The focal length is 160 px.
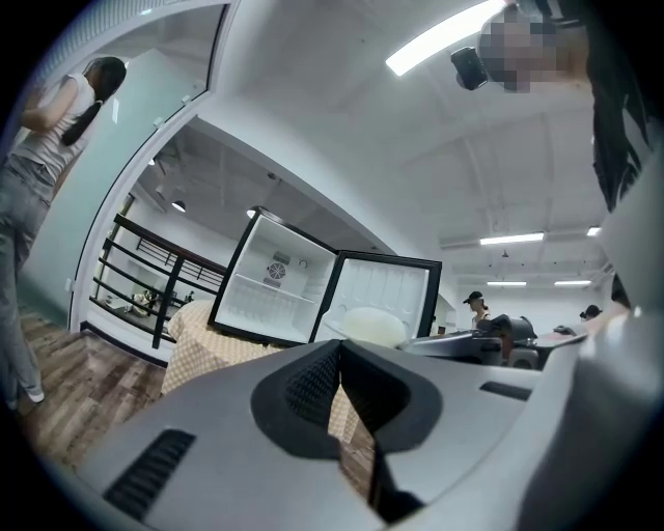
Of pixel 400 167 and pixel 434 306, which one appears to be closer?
pixel 434 306

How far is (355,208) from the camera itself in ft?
6.881

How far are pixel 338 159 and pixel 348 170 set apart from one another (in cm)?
21.2

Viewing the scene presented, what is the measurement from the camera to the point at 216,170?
8.846 feet

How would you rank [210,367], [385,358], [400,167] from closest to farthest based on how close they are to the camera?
[385,358] < [210,367] < [400,167]

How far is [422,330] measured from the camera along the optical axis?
453mm

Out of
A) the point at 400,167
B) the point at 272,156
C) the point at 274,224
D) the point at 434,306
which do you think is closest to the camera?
the point at 434,306

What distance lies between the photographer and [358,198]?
2.166 meters

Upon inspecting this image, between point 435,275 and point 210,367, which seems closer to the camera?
point 210,367

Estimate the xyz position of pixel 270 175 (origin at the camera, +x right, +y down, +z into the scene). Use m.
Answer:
(-1.267, -1.739, 2.698)

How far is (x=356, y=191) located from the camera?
215.2cm

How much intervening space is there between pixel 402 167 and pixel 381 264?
9.124 ft

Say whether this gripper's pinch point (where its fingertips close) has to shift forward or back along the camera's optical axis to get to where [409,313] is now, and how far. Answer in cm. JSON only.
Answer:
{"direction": "forward", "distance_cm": 38.7}

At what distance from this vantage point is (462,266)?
14.400ft

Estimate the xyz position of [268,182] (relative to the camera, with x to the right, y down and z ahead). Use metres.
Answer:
(-1.393, -1.724, 2.901)

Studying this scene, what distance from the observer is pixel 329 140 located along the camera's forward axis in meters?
1.895

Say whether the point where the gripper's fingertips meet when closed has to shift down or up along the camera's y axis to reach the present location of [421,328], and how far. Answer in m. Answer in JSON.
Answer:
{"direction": "down", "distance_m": 0.156}

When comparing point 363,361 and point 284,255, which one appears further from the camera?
point 284,255

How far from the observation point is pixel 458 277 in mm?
4906

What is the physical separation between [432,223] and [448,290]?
2672mm

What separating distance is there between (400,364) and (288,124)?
2.408 m

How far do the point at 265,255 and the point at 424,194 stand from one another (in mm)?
3328

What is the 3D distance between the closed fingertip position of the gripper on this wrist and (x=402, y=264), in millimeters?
520

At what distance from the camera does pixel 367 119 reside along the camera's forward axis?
6.152 ft

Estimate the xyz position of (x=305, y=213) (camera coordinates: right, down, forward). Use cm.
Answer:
(-69.7, -121.6, 355.3)

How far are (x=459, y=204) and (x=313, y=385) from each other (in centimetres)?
397.1

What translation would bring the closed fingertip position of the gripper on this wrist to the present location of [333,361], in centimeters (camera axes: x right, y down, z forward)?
(-0.9, 1.1, -1.5)
